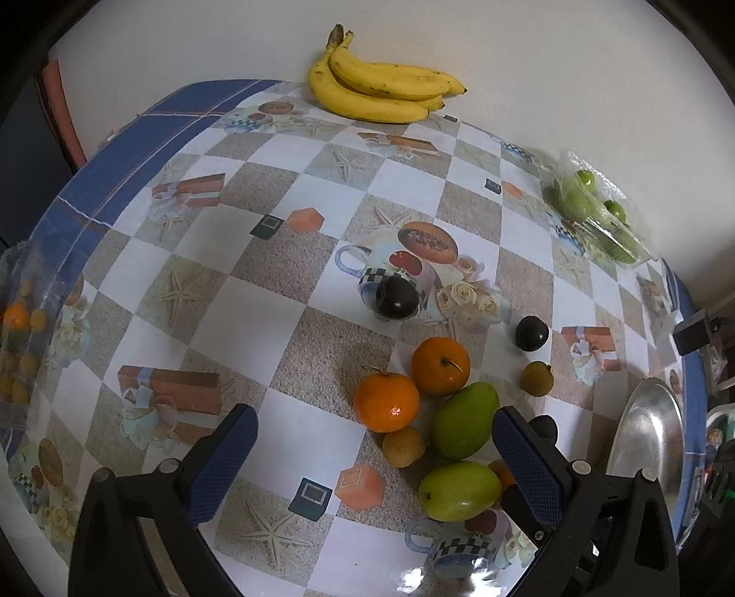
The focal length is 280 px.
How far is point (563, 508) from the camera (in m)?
0.053
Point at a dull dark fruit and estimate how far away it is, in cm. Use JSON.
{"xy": [532, 332], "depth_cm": 19.0}
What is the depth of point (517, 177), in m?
0.300
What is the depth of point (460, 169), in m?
0.277
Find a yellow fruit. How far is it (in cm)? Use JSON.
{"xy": [404, 446], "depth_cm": 14.5}
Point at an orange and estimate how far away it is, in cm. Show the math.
Position in the image: (386, 398)
Edges: (353, 397), (418, 407)
Size in pixels = √((418 - 353)² + (407 - 397)²) = 66 px
Actual size ≈ 3.6 cm
Distance = focal length × actual size / size in pixels = 280 × 3.6 / 66 = 15.3 cm
